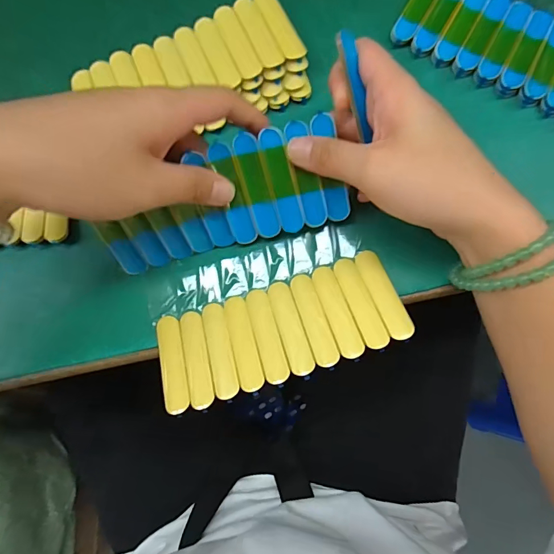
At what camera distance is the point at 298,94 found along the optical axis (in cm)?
28.4

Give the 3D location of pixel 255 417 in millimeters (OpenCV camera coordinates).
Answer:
(-22, 151, 435)

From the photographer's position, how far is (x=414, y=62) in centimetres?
28.8

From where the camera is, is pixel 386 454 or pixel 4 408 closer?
pixel 386 454

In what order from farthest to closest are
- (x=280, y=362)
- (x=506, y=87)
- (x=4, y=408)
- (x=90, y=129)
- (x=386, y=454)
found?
1. (x=4, y=408)
2. (x=386, y=454)
3. (x=506, y=87)
4. (x=280, y=362)
5. (x=90, y=129)

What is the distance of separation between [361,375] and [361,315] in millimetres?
200

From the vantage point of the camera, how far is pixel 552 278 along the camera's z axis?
0.200 metres

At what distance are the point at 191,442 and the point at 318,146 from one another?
33.5 cm

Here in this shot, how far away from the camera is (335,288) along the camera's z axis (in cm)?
26.0

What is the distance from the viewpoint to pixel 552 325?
207 millimetres

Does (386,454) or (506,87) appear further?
(386,454)

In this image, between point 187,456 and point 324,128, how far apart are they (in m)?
0.350

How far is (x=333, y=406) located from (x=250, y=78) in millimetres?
316

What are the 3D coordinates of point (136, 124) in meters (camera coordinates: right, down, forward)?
(-0.064, -0.070, 0.198)

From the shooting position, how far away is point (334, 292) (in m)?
0.259

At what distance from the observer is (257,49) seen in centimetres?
28.1

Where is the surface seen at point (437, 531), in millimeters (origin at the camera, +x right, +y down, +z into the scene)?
(156, 247, 381)

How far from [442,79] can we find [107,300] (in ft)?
0.913

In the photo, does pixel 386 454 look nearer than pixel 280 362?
No

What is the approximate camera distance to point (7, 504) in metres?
0.385

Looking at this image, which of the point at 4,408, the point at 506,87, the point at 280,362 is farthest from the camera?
the point at 4,408

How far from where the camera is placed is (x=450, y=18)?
0.929 feet

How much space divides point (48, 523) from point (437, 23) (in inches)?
22.28
